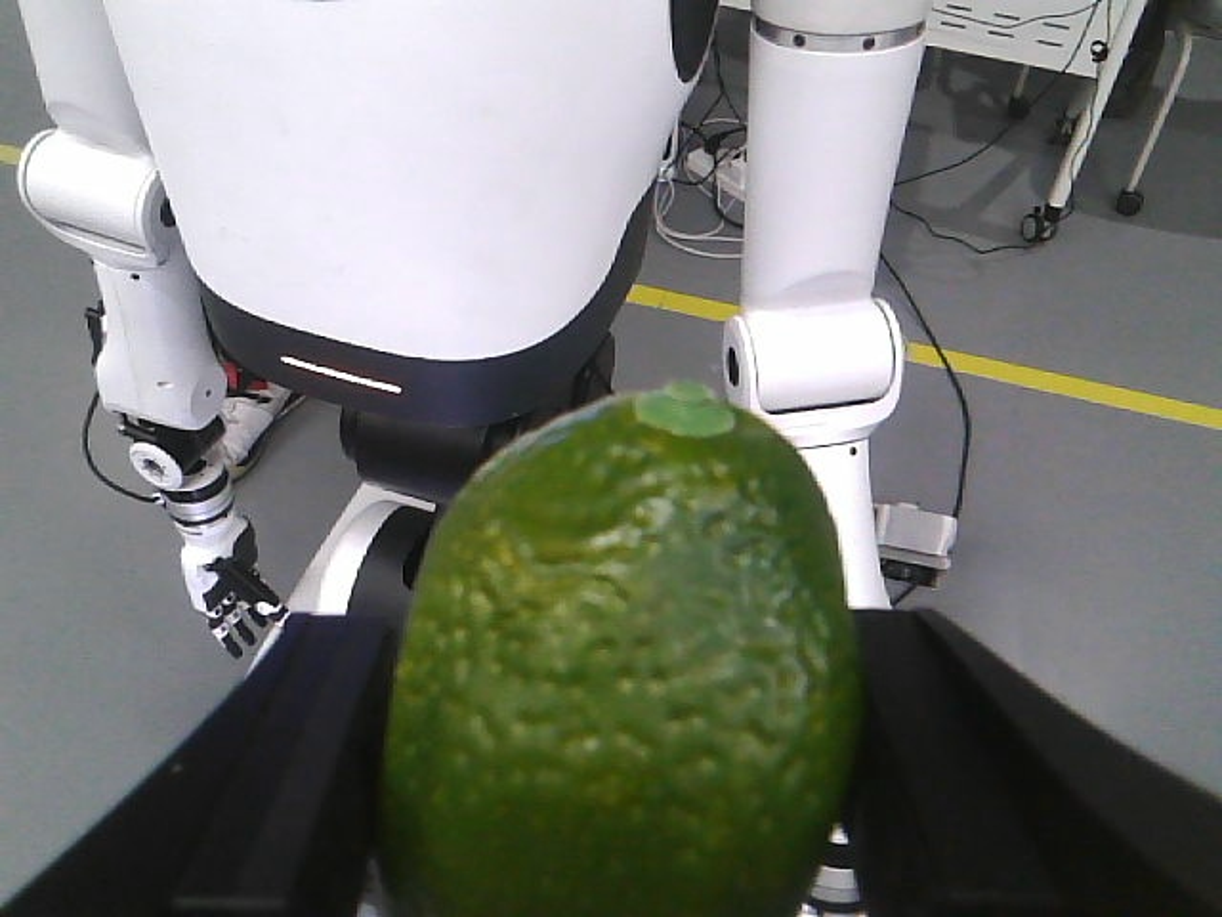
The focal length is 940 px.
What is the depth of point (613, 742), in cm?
8.6
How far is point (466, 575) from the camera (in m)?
0.100
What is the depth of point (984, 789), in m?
0.082
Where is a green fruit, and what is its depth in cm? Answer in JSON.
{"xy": [625, 707], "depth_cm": 8.6}
